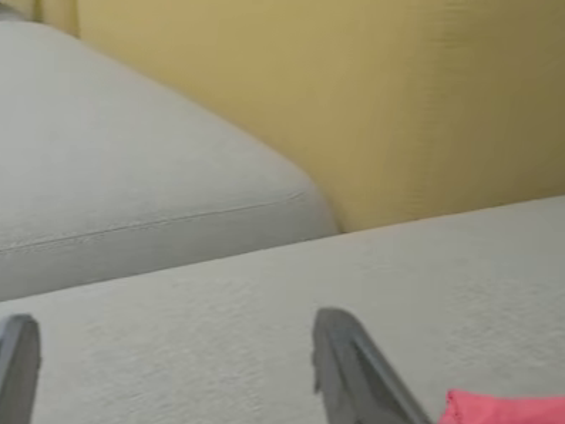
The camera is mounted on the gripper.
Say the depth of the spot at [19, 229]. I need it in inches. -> around 22.0 inches
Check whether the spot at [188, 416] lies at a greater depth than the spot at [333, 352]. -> yes
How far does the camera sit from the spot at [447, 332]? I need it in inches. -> around 14.7 inches
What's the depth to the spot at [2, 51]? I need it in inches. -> around 44.4 inches
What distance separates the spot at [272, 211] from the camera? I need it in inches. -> around 26.7 inches
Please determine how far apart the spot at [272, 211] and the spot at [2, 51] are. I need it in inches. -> around 27.3 inches
